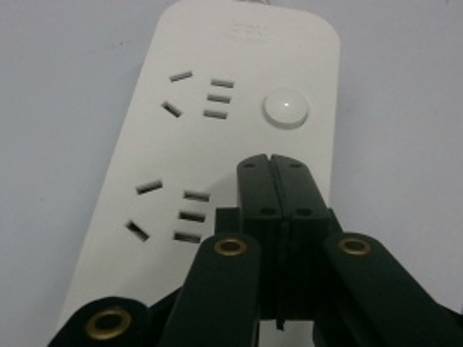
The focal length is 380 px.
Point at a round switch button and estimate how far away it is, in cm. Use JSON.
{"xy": [285, 104], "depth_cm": 12.4}
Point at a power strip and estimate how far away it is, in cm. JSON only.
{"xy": [237, 90], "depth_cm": 12.7}
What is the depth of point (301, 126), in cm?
12.3
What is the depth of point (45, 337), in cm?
12.2
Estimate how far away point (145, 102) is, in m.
0.13
